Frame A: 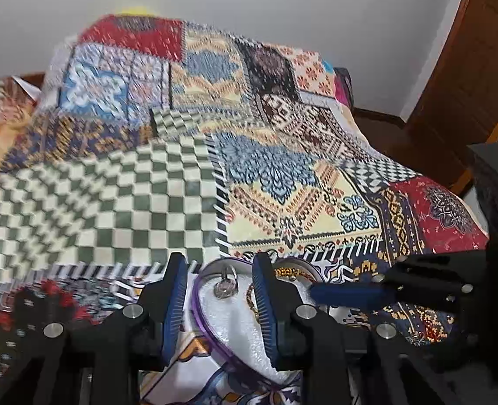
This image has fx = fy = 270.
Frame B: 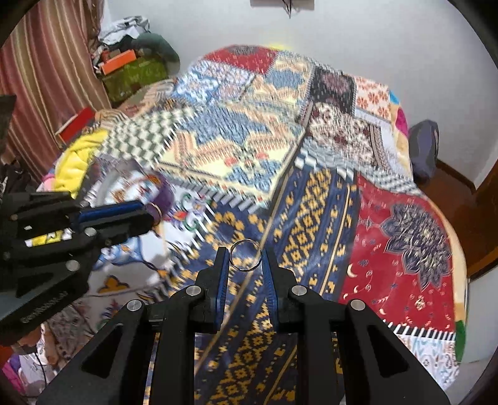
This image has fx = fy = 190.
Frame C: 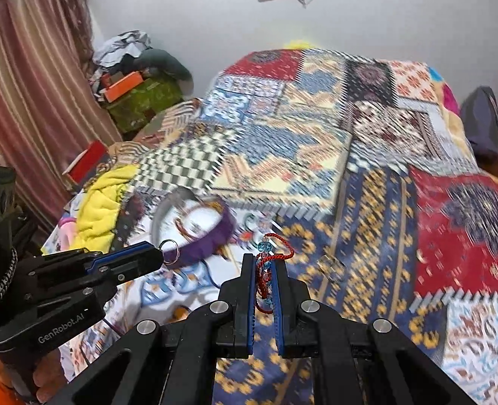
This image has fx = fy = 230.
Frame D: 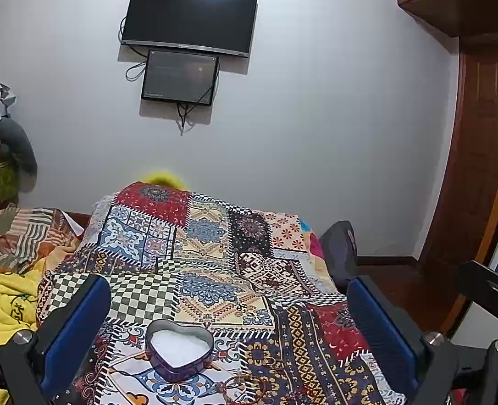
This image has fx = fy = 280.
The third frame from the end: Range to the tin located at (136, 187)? 0.205 m
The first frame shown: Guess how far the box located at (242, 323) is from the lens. 0.167 m
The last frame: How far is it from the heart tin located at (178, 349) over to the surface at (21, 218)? 0.997 m
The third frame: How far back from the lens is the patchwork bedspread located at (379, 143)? 0.383 m
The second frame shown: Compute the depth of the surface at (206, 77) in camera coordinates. 0.490 m
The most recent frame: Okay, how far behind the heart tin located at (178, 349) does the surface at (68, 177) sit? 1.116 m
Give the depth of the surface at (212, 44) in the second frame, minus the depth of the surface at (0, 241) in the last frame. 0.352 m
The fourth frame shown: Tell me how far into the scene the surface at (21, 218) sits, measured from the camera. 0.878 m
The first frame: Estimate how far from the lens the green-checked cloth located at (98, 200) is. 0.195 m
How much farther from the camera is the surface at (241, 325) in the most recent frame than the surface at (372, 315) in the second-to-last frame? 0.270 m
